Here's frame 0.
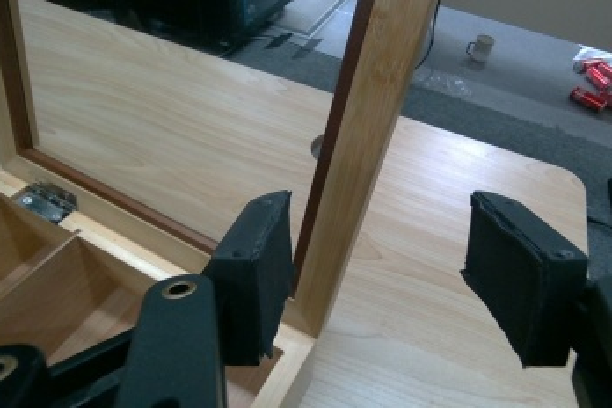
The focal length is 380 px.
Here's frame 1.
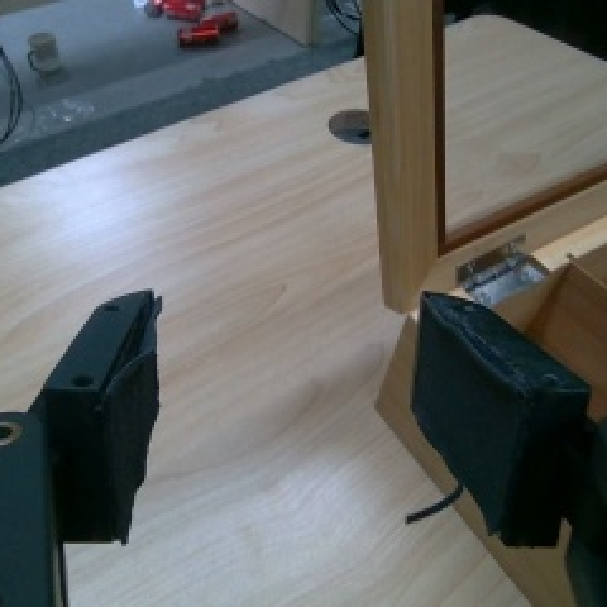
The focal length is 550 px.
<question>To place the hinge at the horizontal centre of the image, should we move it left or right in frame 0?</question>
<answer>Right.</answer>
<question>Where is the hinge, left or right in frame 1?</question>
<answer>Right.</answer>
